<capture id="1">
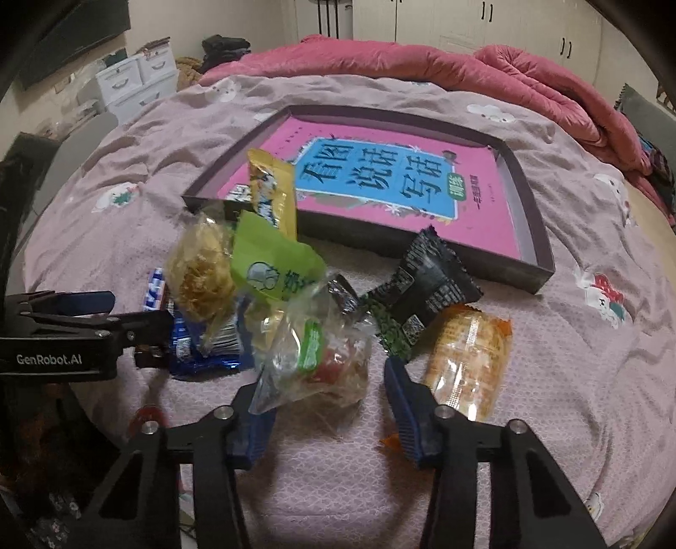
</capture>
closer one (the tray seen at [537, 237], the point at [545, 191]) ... the tray seen at [537, 237]
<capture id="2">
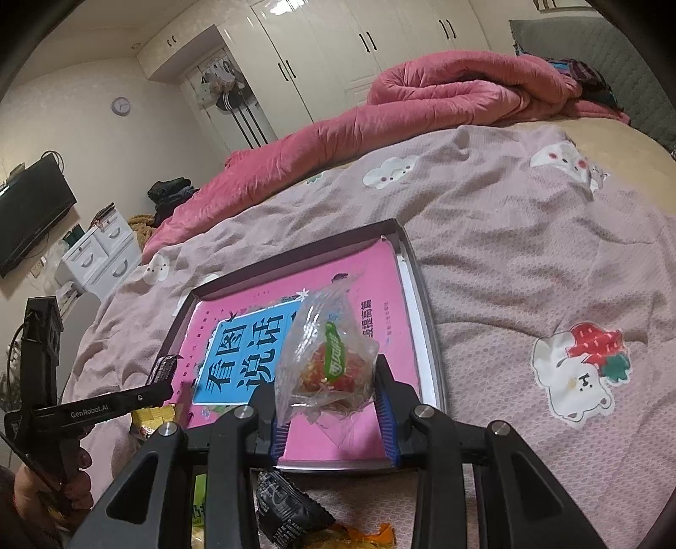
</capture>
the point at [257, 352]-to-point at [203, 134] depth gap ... 222.2 centimeters
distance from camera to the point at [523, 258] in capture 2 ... 17.6 centimeters
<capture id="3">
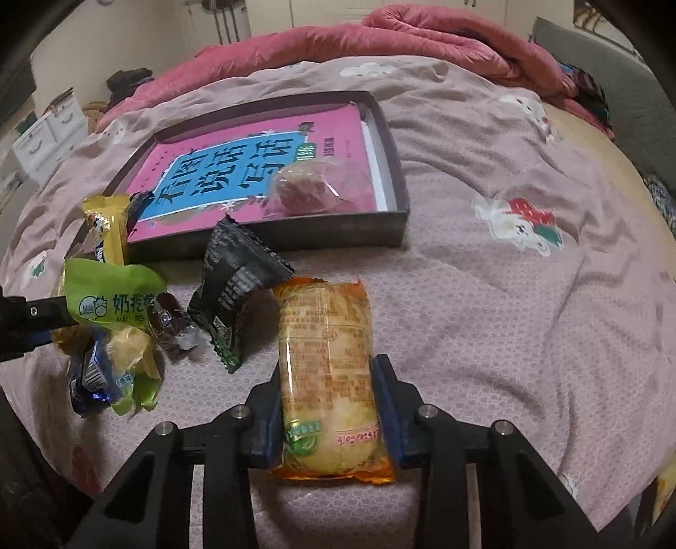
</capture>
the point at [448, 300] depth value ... 12.6 centimeters
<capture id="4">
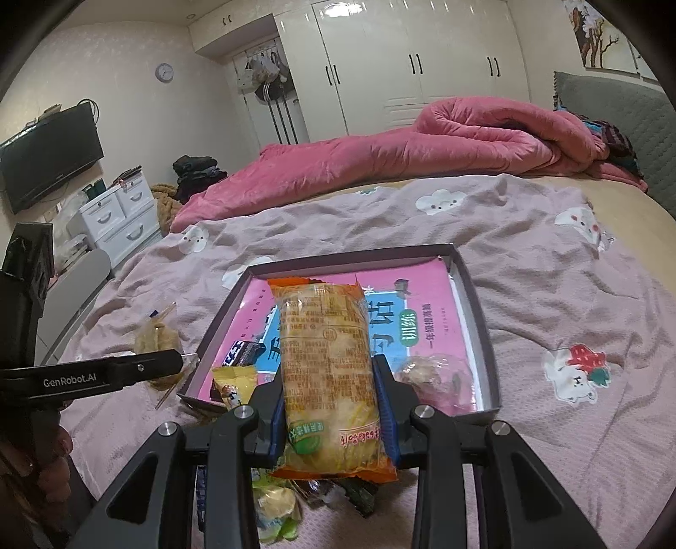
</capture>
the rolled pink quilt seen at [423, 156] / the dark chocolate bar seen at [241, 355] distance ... 66.1 centimeters
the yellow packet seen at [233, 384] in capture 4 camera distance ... 18.6 centimeters
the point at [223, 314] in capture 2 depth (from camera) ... 31.1 centimeters
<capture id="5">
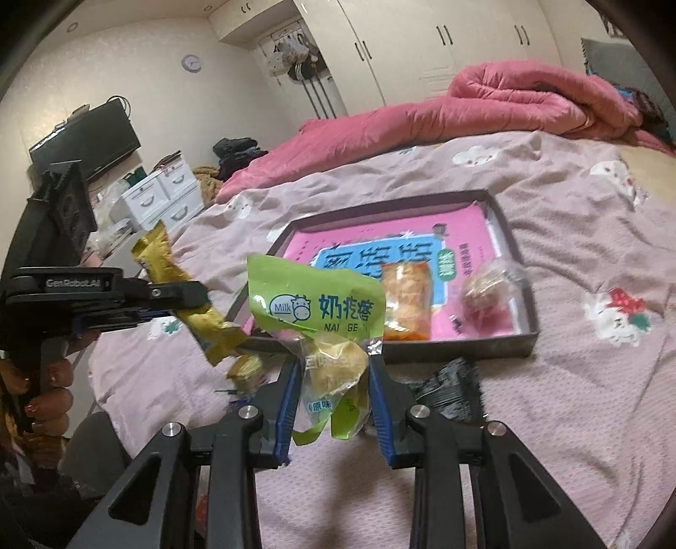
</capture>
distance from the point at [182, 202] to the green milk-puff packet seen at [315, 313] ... 169.3 centimeters
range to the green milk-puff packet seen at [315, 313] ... 12.0 centimeters
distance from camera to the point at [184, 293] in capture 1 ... 12.2 centimeters
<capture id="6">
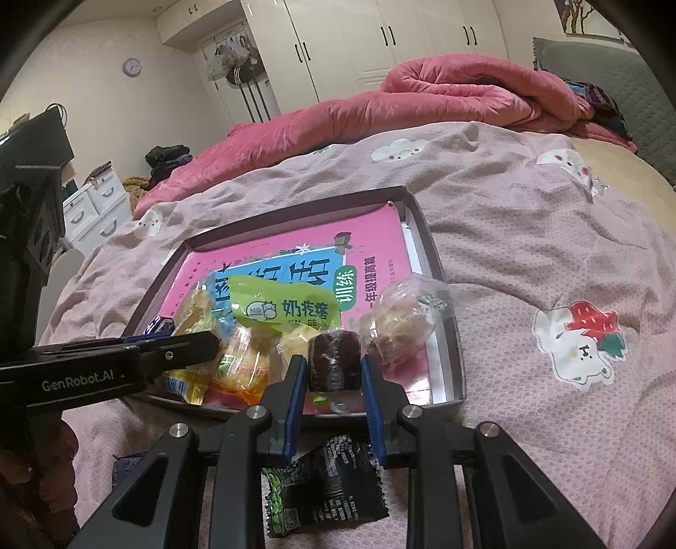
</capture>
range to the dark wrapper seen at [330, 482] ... 9.6 centimeters
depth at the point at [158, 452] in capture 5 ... 5.3 centimeters
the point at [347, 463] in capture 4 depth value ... 7.9 centimeters
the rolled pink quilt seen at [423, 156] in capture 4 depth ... 61.1 centimeters
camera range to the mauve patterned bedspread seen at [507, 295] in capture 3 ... 12.4 centimeters
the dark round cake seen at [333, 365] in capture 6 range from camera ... 10.6 centimeters
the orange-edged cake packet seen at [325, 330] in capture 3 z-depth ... 10.3 centimeters
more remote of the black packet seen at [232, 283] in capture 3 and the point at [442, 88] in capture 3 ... the point at [442, 88] in capture 3
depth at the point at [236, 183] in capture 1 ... 23.3 centimeters
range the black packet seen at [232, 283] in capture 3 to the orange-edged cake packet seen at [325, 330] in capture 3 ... 4.8 centimeters
